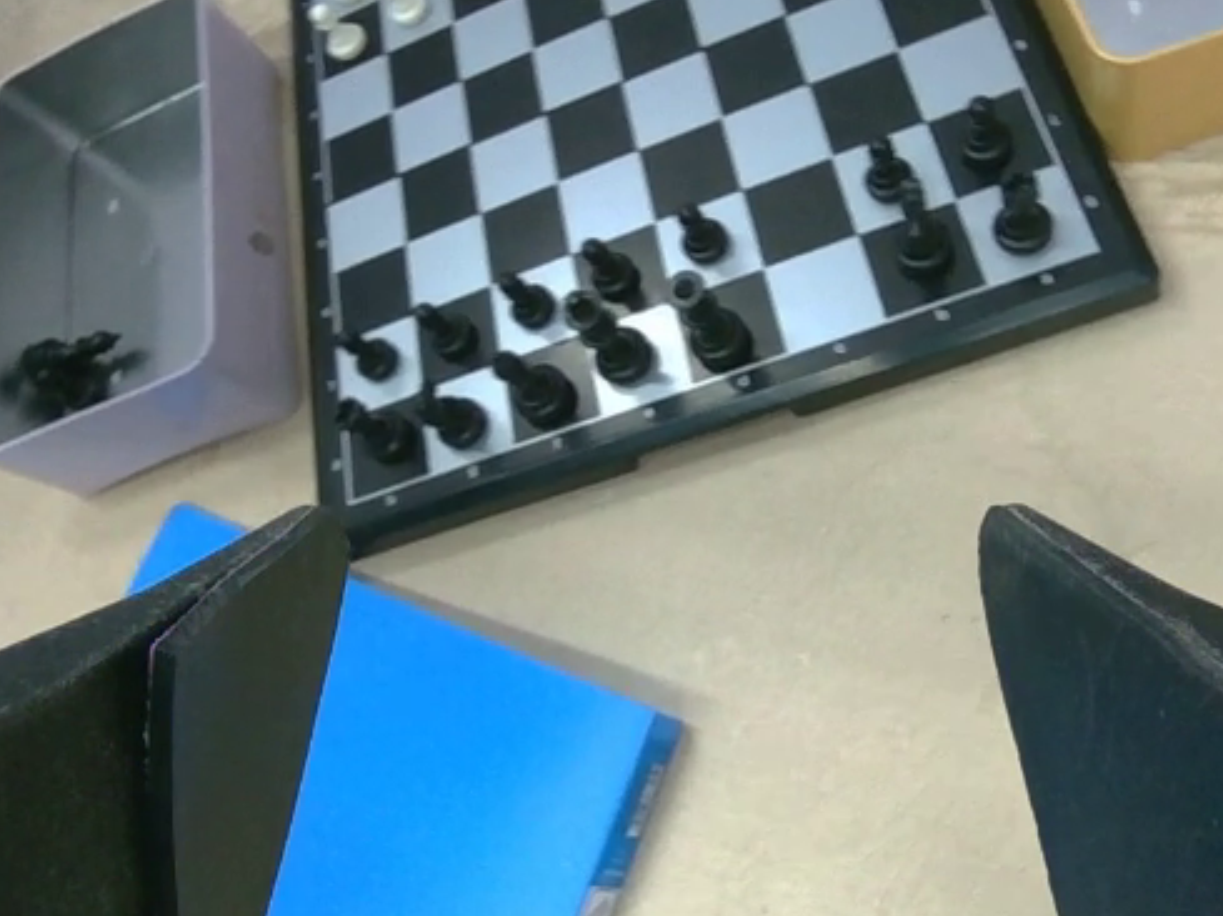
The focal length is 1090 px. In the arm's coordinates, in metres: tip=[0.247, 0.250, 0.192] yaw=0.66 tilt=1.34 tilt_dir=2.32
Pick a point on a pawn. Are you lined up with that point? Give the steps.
Pawn: pixel (343, 36)
Where the gripper would land if lowered vertically: (895, 720)
Error right in the image ≈ -0.199 m
Error up in the image ≈ 0.282 m
Image right, in the arm's axes = (cos(yaw), sin(yaw)) = (cos(0.66), sin(0.66)) = (0.790, 0.613)
Image up, in the arm's axes = (-sin(yaw), cos(yaw)) = (-0.613, 0.790)
Move = error right × image right + error up × image up = -0.199 × (0.790, 0.613) + 0.282 × (-0.613, 0.790) = (-0.330, 0.101) m
New position = tip + move = (0.247, 0.250) + (-0.330, 0.101) = (-0.083, 0.351) m
Length of the move = √((-0.330)² + 0.101²) = 0.345 m
Lined up (within 0.02 m)? 0.345 ≥ 0.02, so no
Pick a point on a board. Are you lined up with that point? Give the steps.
Board: pixel (764, 31)
Where the gripper would land if lowered vertically: (895, 720)
Error right in the image ≈ -0.023 m
Error up in the image ≈ 0.235 m
Image right, in the arm's axes = (cos(yaw), sin(yaw)) = (cos(0.66), sin(0.66)) = (0.790, 0.613)
Image up, in the arm's axes = (-sin(yaw), cos(yaw)) = (-0.613, 0.790)
Move = error right × image right + error up × image up = -0.023 × (0.790, 0.613) + 0.235 × (-0.613, 0.790) = (-0.162, 0.172) m
New position = tip + move = (0.247, 0.250) + (-0.162, 0.172) = (0.085, 0.422) m
Length of the move = √((-0.162)² + 0.172²) = 0.236 m
Lined up (within 0.02 m)? 0.236 ≥ 0.02, so no
